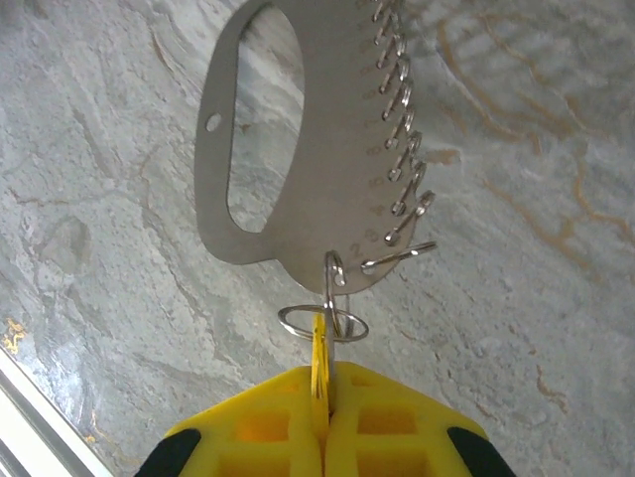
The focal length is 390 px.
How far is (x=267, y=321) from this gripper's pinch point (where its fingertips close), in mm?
69

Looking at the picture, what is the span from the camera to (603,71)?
4.90 inches

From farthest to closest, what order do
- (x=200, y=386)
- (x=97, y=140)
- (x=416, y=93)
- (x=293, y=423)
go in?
(x=97, y=140)
(x=200, y=386)
(x=416, y=93)
(x=293, y=423)

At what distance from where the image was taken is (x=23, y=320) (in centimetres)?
20.5

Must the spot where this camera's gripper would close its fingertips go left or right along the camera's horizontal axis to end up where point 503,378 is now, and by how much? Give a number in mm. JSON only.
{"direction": "right", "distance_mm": 61}

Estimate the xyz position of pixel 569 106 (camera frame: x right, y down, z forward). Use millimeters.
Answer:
(83, -44, 127)

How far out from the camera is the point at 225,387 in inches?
6.46

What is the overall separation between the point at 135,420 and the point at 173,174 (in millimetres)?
116

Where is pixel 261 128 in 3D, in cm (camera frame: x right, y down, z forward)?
(-2.4, -4.7, 16.4)

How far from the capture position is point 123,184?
0.188 m

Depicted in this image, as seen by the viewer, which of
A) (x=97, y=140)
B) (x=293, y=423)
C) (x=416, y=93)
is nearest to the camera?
(x=293, y=423)

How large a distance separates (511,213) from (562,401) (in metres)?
0.063

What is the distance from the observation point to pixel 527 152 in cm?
13.1

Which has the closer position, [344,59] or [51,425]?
[344,59]

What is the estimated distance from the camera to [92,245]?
192mm

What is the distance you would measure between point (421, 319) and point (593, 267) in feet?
0.188

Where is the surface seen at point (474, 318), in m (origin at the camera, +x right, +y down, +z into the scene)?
(0.054, 0.027, 0.134)

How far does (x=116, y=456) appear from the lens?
0.181 meters

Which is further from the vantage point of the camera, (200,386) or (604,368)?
(200,386)

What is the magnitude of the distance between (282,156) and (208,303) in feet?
0.232

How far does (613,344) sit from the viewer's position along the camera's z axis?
0.120 metres

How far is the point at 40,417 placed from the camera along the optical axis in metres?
0.200

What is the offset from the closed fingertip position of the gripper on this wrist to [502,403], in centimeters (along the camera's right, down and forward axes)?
(6.1, 2.0, 3.6)

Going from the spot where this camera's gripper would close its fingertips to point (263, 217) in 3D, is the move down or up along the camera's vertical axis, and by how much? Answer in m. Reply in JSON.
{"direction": "up", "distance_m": 0.045}

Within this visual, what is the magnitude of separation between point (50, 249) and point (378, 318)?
0.175m

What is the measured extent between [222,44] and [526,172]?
13.8 centimetres

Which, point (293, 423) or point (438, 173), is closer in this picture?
point (293, 423)
